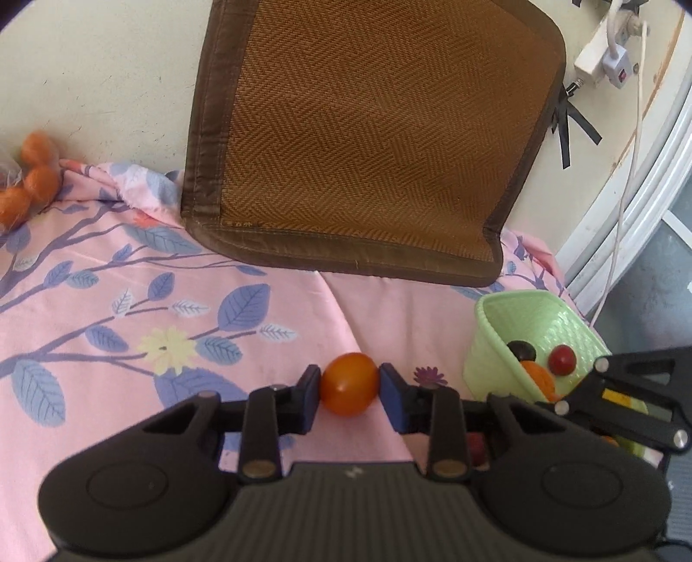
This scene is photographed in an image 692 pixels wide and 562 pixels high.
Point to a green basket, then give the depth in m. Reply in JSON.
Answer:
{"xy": [558, 320], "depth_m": 0.274}

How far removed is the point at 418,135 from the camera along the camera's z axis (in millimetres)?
283

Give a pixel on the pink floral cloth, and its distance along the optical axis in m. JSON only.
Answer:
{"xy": [129, 328], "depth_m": 0.144}

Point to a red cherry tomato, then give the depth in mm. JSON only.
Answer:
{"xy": [562, 359], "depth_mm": 249}

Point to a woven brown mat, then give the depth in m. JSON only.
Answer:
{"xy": [371, 138], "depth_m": 0.275}

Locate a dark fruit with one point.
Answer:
(521,350)

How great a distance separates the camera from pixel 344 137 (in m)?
0.268

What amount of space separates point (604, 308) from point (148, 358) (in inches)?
26.40

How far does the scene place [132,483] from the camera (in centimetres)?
4.6

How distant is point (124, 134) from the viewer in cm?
20.7

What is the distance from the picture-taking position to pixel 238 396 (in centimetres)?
14.5

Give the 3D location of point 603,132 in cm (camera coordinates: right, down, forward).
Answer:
(40.7, -27.1, 35.6)

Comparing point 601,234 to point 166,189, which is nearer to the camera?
point 166,189

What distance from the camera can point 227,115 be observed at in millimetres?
226

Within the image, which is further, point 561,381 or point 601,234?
point 601,234

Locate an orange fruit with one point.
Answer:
[539,376]

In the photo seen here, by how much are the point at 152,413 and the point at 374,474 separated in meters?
0.113

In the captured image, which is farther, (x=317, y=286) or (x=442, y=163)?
(x=442, y=163)

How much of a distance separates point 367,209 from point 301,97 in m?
0.133

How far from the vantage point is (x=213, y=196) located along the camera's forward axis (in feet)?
0.852

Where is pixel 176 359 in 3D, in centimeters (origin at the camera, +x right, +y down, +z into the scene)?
(-9.0, 3.1, 14.4)

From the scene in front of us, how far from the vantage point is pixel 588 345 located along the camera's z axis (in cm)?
25.3

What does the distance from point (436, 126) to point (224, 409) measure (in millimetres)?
304
